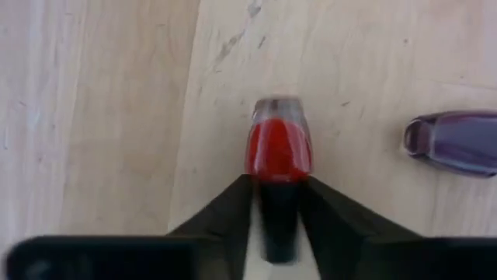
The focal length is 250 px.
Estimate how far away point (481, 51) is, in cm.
7.6
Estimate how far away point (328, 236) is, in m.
0.08
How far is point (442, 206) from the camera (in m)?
0.08
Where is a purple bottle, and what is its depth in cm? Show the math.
Pixel: (449, 137)
Edges: (450, 111), (450, 170)
Apparent size = 170 − 111 = 59 px
True size ≈ 1.9 cm
Distance from the camera = focal length × true size / apparent size = 250 × 1.9 / 59 = 8.1 cm
